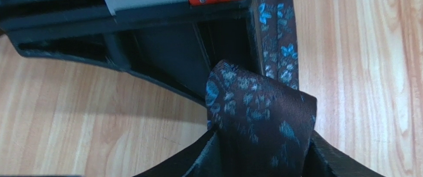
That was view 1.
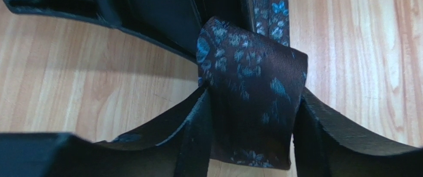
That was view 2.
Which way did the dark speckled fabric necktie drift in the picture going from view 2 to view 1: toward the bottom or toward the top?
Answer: toward the bottom
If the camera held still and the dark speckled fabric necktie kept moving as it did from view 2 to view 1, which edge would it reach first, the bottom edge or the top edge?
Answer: the bottom edge
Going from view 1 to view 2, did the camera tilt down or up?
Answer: down
